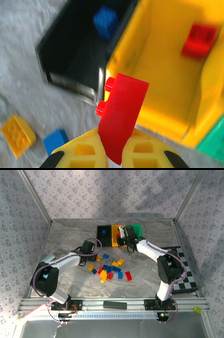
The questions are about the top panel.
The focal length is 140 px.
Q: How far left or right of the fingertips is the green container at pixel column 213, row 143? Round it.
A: right: 10 cm
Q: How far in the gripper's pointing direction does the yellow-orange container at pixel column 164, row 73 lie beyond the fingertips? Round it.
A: about 14 cm
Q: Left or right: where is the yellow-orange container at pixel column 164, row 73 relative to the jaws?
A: right
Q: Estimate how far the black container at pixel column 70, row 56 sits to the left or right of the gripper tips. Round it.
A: left: 8 cm
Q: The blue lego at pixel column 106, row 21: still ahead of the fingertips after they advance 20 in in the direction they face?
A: no
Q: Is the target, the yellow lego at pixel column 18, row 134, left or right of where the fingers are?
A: left
